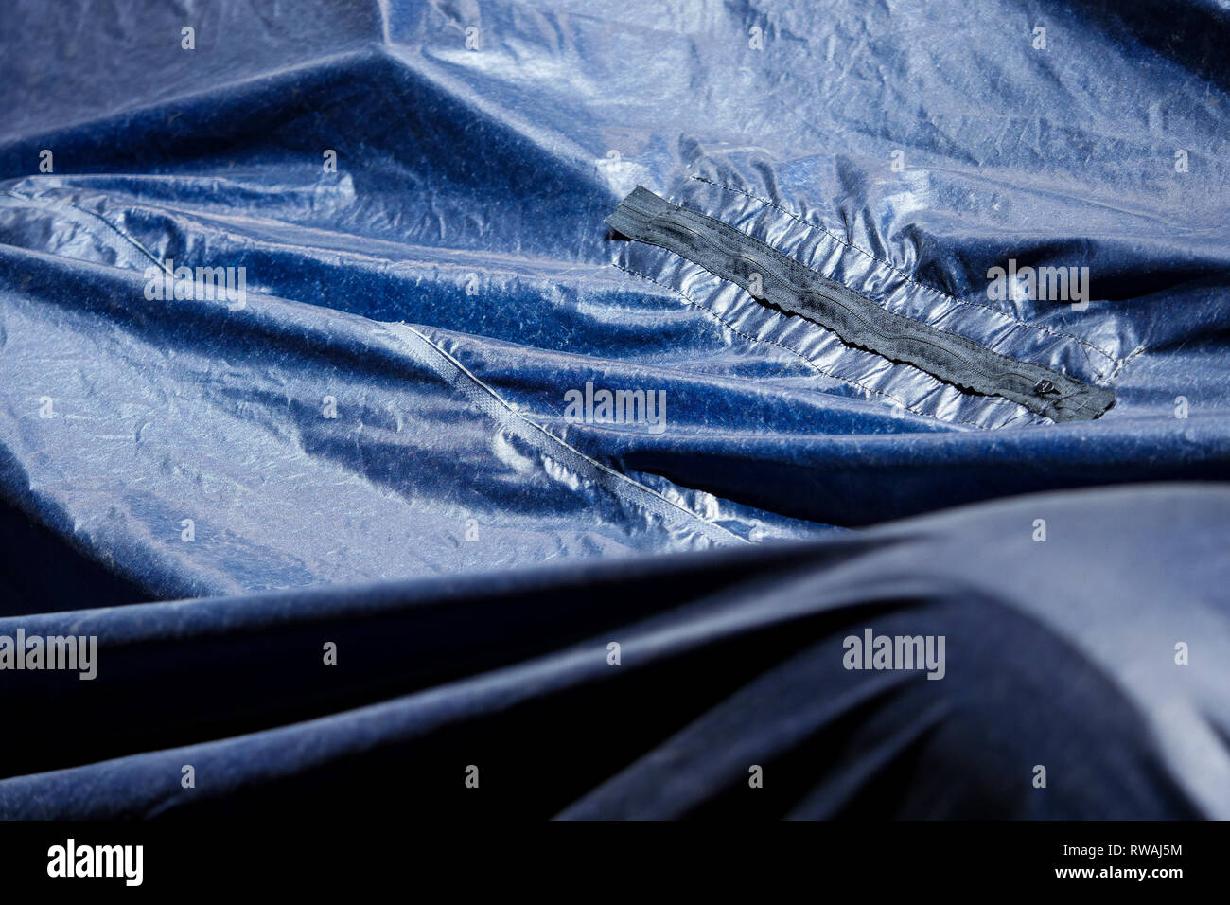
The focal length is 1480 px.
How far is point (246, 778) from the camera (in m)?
0.42
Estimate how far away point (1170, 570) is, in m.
0.39
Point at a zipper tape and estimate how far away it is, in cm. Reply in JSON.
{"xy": [853, 311], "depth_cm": 56.5}
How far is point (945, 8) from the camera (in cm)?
62.7
